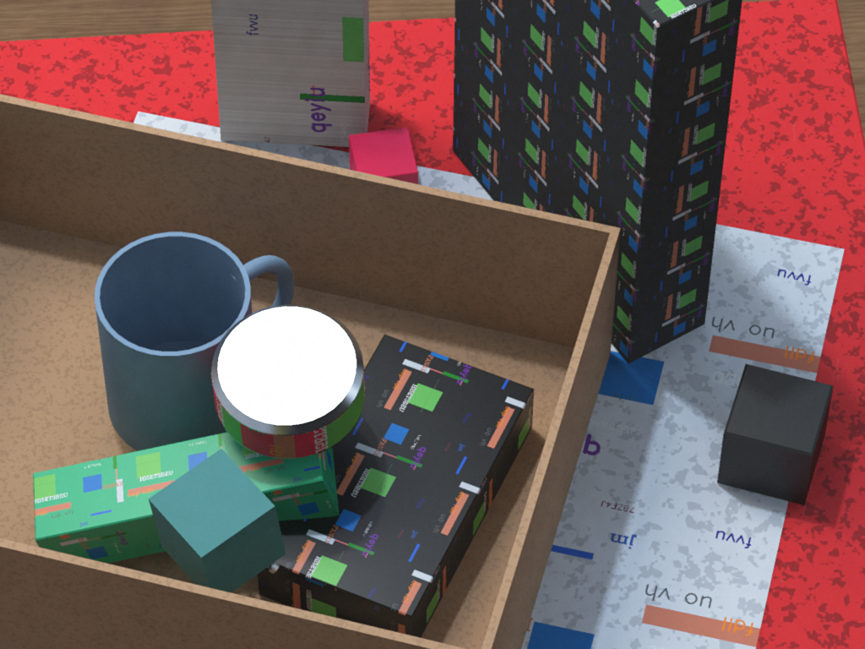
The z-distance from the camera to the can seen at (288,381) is 1.87 m.
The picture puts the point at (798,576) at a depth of 1.94 m.
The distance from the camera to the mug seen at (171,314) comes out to 2.00 m.
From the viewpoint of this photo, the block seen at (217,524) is 1.81 m away.
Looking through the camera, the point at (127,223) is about 2.05 m away.
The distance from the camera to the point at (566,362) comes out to 2.02 m.
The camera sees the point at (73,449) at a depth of 1.98 m.
